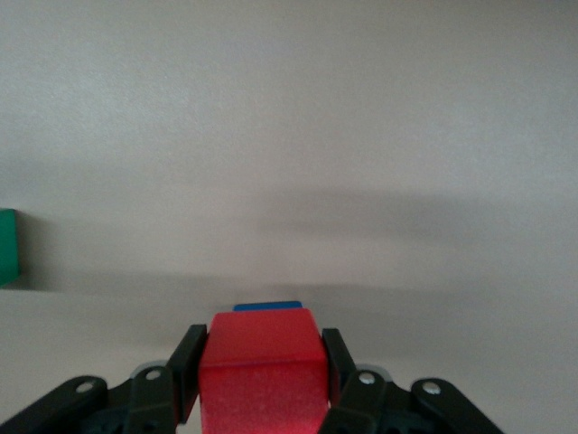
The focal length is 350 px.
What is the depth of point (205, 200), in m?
0.240
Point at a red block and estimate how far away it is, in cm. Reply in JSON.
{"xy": [264, 382], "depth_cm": 13.5}
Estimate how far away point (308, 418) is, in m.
0.138
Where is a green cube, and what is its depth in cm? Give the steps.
Pixel: (9, 246)
Opposite edges: (9, 209), (9, 281)
Apparent size = 281 − 209 = 72 px
Actual size ≈ 4.8 cm
Depth = focal length × actual size / apparent size = 350 × 4.8 / 72 = 23.3 cm
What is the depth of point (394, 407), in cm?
10.7
